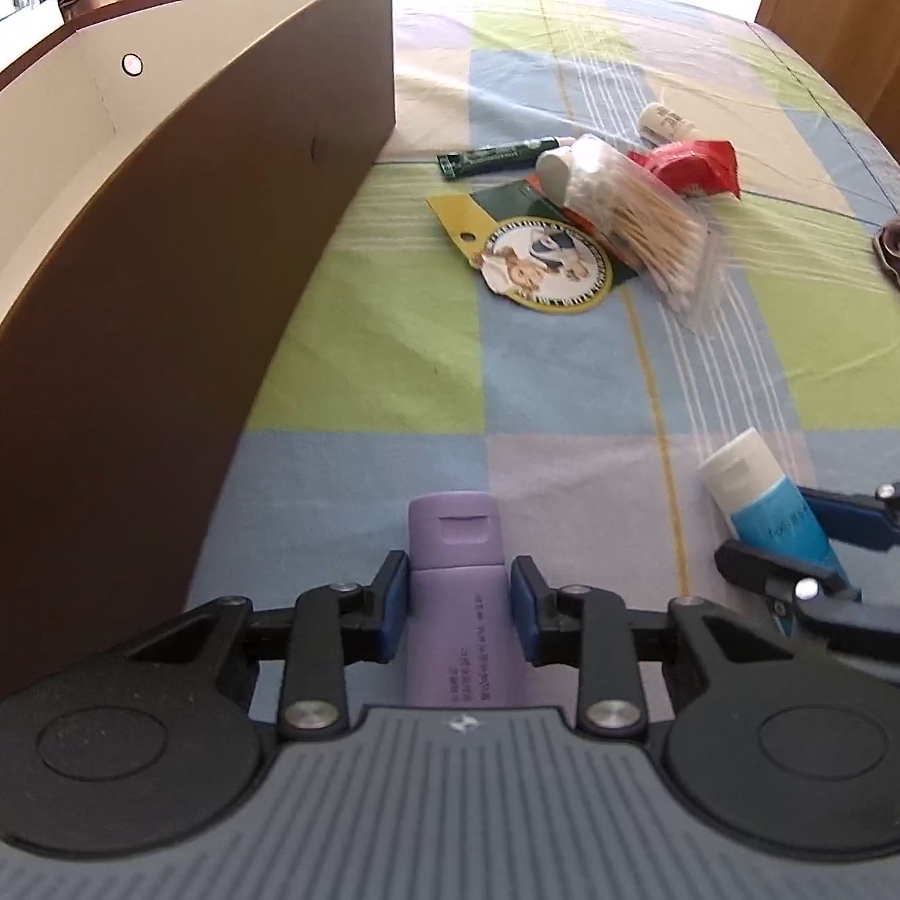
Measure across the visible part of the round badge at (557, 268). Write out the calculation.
True span ≈ 6.3 cm
Endpoints: (484, 246), (610, 285)
Span in pixels = √((610 - 484)² + (285 - 246)²) = 132 px
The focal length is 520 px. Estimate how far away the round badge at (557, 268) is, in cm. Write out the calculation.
Distance from the camera = focal length · true span / span in pixels = 520 · 6.3 / 132 = 24.8 cm
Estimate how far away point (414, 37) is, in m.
0.35
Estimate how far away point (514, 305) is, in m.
0.22
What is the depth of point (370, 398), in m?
0.20
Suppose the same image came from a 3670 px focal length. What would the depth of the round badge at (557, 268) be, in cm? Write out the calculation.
Distance from the camera = focal length · true span / span in pixels = 3670 · 6.3 / 132 = 175.2 cm
